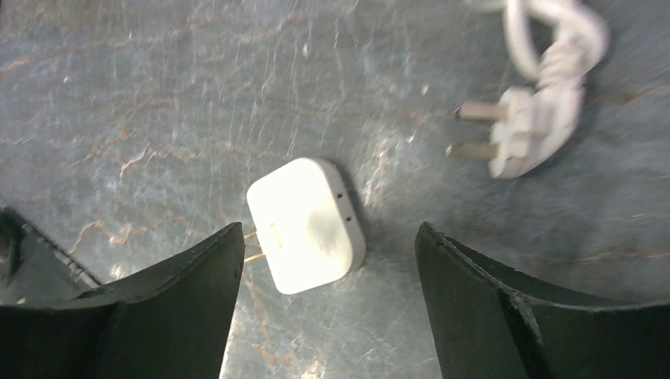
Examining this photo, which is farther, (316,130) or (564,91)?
(316,130)

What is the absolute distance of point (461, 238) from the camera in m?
0.155

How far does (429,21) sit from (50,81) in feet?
1.210

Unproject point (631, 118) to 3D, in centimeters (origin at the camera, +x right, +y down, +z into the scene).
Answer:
(11.0, -2.7, 12.5)

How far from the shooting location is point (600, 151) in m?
0.129

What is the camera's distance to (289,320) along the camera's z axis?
0.203 metres

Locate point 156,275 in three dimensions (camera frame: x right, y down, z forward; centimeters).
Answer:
(-4.6, 2.2, 8.9)

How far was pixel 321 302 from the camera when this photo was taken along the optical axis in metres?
0.191

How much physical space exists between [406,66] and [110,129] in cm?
25.4

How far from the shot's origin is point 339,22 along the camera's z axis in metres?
0.180

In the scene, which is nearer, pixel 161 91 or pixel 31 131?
pixel 161 91

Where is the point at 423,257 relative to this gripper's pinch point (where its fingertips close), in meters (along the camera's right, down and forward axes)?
(0.038, 0.010, -0.012)

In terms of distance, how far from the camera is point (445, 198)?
0.157m

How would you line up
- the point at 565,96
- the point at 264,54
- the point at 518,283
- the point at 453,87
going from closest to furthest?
the point at 518,283 < the point at 565,96 < the point at 453,87 < the point at 264,54

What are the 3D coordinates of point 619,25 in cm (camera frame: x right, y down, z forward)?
(10.6, -6.1, 12.5)

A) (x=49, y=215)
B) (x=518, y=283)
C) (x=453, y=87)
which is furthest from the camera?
(x=49, y=215)

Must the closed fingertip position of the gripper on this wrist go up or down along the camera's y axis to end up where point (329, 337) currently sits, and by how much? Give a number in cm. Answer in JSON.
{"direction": "down", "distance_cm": 6.5}

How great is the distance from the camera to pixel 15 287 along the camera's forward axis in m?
0.381

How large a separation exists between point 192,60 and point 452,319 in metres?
0.227

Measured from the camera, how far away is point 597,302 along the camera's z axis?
0.066 meters

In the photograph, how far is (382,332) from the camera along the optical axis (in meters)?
0.175

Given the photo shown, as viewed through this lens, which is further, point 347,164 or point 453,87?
point 347,164

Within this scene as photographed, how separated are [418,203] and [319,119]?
7.0 cm

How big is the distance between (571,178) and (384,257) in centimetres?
8.7

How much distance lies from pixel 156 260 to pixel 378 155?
197mm

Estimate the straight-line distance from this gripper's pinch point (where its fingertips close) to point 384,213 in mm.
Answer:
35

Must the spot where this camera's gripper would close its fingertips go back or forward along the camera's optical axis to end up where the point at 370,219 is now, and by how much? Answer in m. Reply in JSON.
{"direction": "forward", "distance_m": 0.026}
